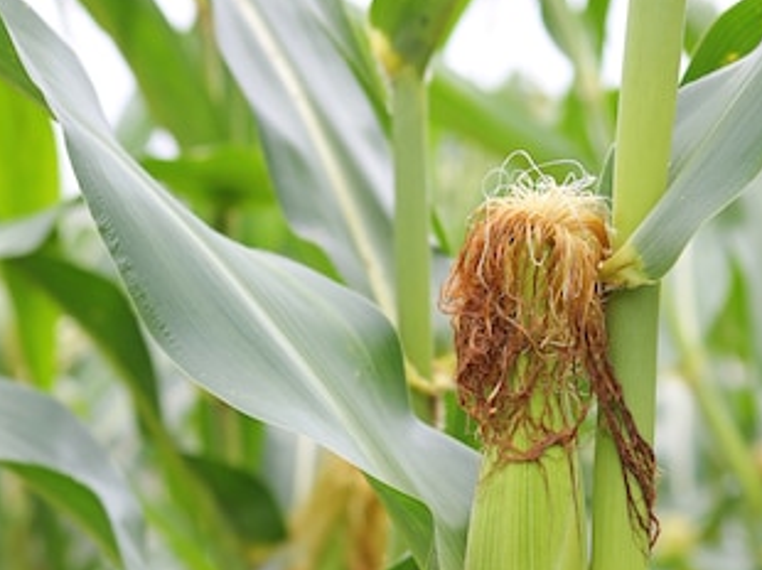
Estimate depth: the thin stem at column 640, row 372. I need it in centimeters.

81.7 cm

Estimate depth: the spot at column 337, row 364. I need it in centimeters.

86.6 cm

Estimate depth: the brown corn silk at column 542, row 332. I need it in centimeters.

80.3 cm

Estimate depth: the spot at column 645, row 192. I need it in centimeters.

81.7 cm

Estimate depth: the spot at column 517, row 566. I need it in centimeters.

80.5 cm

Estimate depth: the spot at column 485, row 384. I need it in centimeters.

82.0 cm

